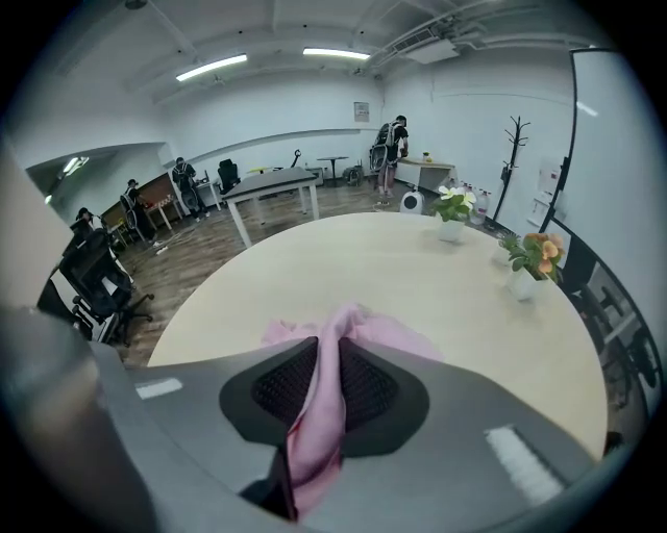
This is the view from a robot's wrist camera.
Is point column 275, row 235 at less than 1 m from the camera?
yes
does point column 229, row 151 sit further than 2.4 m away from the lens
yes
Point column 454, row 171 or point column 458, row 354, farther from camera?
point column 454, row 171
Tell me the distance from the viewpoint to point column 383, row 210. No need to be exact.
~2.4 m
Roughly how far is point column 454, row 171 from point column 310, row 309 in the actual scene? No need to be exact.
~3.6 m
